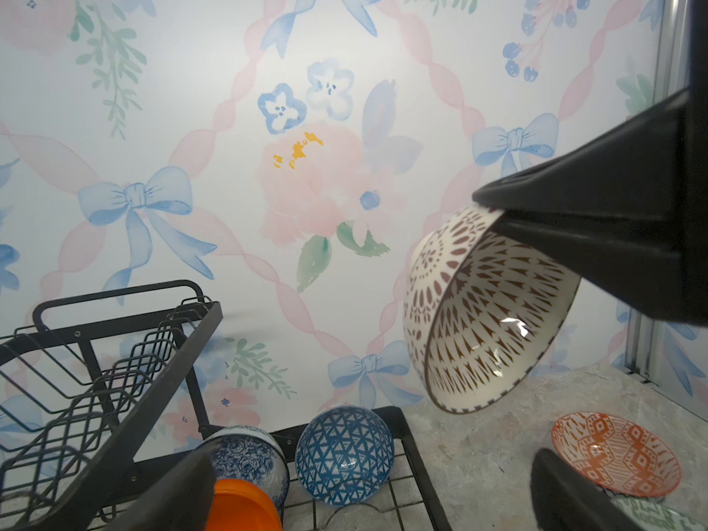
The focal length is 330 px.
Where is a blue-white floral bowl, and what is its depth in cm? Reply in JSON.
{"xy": [245, 452], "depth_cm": 41.0}
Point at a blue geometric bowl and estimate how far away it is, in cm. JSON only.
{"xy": [345, 443], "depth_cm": 43.4}
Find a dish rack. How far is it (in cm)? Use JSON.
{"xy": [66, 497], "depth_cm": 13.4}
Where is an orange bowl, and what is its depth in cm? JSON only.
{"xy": [241, 528], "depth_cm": 32.7}
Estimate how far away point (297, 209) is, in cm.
48.7
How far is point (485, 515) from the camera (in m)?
0.373
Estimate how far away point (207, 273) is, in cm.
48.6
